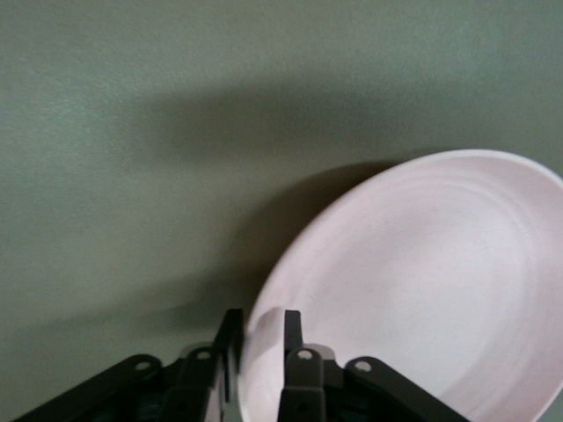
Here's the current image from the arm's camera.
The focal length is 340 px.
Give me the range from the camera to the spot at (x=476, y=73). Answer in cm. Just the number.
16.2
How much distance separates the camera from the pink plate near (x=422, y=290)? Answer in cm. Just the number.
17.3
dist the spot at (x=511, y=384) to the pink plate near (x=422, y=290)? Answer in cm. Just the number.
8.3
